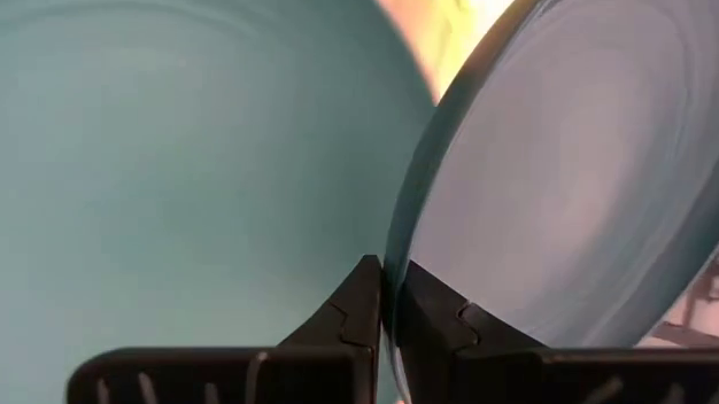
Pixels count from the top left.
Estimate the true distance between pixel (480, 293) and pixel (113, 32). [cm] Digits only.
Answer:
16.8
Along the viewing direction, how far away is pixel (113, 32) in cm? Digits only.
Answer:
13.6
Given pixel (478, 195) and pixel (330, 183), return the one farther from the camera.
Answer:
pixel (330, 183)
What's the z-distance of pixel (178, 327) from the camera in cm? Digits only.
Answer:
15.8
